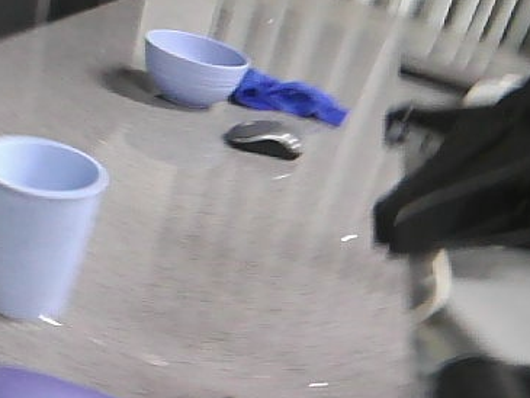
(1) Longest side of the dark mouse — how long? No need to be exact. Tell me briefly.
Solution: Roughly 0.09 m.
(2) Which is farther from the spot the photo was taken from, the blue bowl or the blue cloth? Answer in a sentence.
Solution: The blue cloth is farther.
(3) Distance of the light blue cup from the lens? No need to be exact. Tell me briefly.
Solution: 0.46 m from the camera.
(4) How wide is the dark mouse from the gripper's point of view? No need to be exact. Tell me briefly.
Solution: The dark mouse: about 0.05 m.
